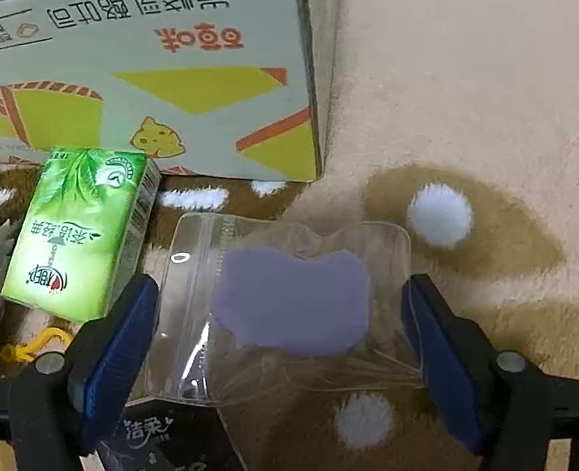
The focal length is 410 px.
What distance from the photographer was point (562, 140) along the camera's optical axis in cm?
16.4

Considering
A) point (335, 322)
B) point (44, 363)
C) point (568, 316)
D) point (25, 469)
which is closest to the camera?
point (25, 469)

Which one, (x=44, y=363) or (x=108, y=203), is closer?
(x=44, y=363)

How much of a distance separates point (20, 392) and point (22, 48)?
108 millimetres

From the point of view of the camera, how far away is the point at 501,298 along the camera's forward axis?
0.468ft

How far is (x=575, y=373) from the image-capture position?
125 millimetres

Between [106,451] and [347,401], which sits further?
[347,401]

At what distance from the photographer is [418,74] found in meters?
0.191

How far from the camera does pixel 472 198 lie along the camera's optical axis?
0.160 meters

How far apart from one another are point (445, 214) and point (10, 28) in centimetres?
17.5

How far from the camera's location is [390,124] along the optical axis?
181 millimetres

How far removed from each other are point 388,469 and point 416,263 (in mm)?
79

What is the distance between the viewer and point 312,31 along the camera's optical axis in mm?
102

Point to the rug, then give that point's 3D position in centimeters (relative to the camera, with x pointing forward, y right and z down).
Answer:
(547,64), at (18.4, 14.8, -9.0)

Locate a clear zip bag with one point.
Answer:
(282, 284)

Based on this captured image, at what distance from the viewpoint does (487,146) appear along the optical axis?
6.64 inches

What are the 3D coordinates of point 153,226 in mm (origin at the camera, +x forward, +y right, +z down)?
(179, -61, -3)

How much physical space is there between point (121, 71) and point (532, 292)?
6.70 inches

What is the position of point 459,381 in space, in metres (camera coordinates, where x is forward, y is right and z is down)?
(0.078, 0.036, 0.032)
